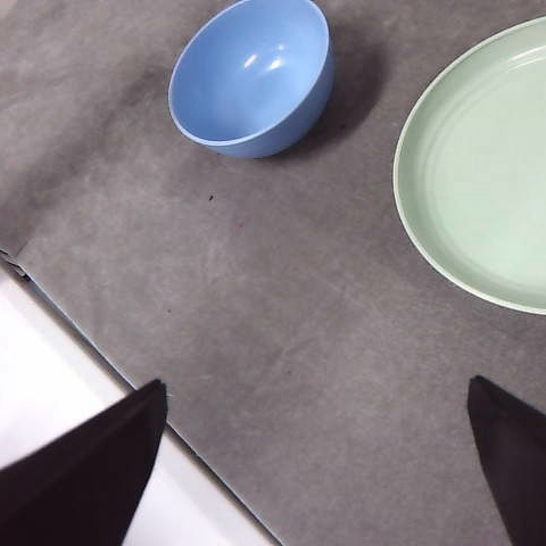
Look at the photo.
Operator: Tell me whether the bowl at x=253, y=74 sits left of the fingers.
Robot: yes
Operator: In this picture, the plate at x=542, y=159 is left of the gripper or right?
Robot: right
Operator: Determine if the end effector, advanced 900 millimeters along its pointing direction, would still be short of the bowl.
Robot: no
Operator: how far forward must the claw go to be level with the plate
In millimetres, please. Number only.
Robot: 229
Operator: In the gripper's own frame, what's the up/down move from the current aim to the plate, in millimetres?
Robot: 19 up
